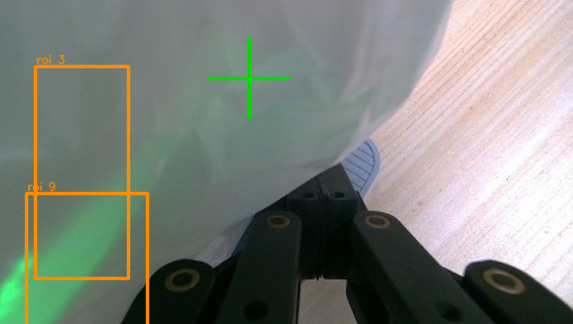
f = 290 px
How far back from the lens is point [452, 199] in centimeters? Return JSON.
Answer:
{"answer_cm": 11.0}
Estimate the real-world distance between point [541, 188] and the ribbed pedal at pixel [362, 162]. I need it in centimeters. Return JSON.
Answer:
{"answer_cm": 6.3}
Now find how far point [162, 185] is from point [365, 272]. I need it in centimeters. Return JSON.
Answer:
{"answer_cm": 9.3}
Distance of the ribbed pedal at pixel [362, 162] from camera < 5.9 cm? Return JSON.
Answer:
{"answer": false}
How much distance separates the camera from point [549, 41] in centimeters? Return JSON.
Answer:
{"answer_cm": 12.3}
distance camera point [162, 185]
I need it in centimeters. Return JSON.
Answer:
{"answer_cm": 12.5}
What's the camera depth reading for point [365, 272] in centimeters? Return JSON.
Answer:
{"answer_cm": 6.4}
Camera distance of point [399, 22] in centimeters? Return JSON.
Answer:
{"answer_cm": 13.3}
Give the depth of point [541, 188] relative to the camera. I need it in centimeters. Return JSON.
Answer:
{"answer_cm": 10.5}
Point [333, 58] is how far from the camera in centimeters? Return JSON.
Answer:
{"answer_cm": 13.2}
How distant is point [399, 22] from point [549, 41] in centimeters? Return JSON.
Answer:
{"answer_cm": 6.2}
